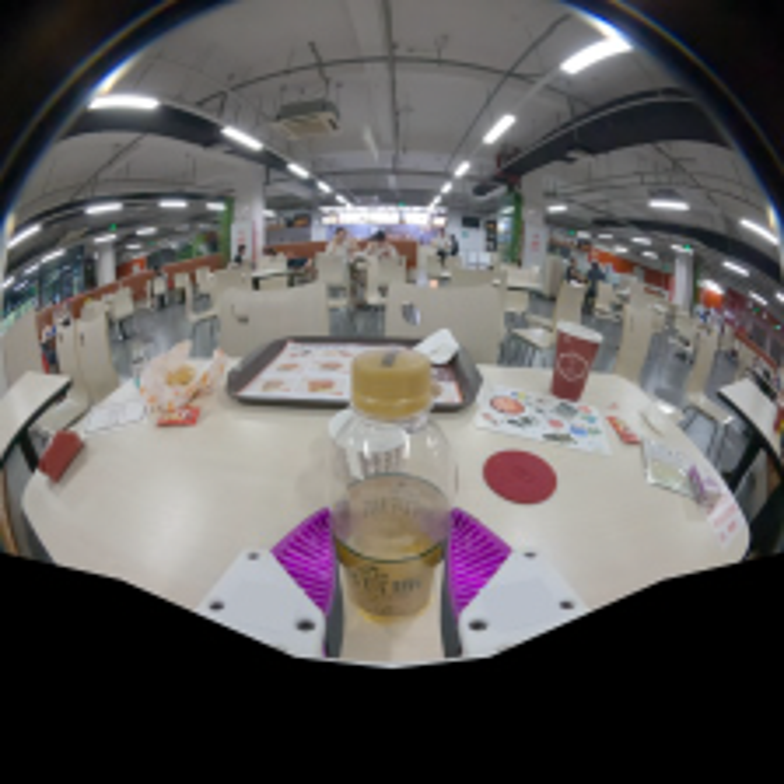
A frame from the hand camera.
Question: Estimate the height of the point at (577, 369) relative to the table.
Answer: 2.5 in

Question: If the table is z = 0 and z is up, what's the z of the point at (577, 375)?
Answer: 2.1 in

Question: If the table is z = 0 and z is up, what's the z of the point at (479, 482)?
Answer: 0.0 in

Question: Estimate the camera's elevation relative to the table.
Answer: 8.8 in

